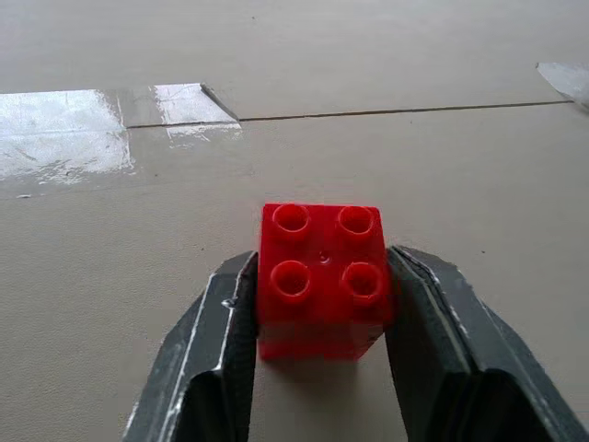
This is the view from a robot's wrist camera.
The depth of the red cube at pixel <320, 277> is 3.2 inches.
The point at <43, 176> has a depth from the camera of 5.5 inches.
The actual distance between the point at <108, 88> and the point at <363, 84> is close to 4.9 inches.
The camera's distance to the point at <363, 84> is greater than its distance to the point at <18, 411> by 3.6 inches.
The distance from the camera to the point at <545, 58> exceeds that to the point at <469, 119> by 1.4 inches.
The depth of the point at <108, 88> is 6.7 inches.
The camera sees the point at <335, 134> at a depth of 6.4 inches.
